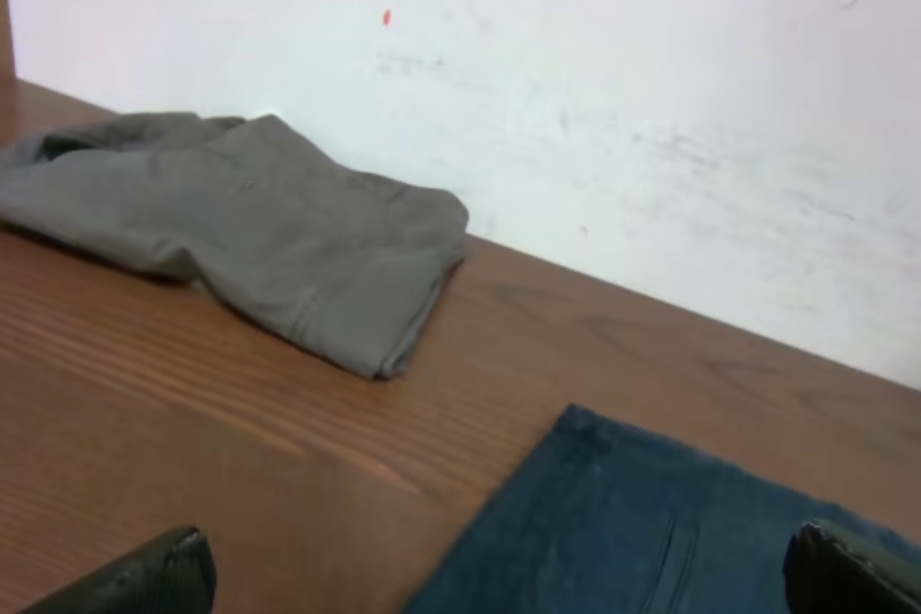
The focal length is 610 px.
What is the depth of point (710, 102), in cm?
52.0
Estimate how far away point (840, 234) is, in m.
0.56
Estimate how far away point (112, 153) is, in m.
0.43
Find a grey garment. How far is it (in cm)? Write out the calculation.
Pixel: (253, 225)
Endpoints: (50, 132), (438, 298)
Size in the image = sqrt((438 - 50)**2 + (298 - 132)**2) = 422 px
True size ~ 30.9 cm
Distance from the camera = focal length * true size / size in the image = 610 * 30.9 / 422 = 44.7 cm
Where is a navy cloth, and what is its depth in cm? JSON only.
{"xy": [705, 564], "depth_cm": 33.2}
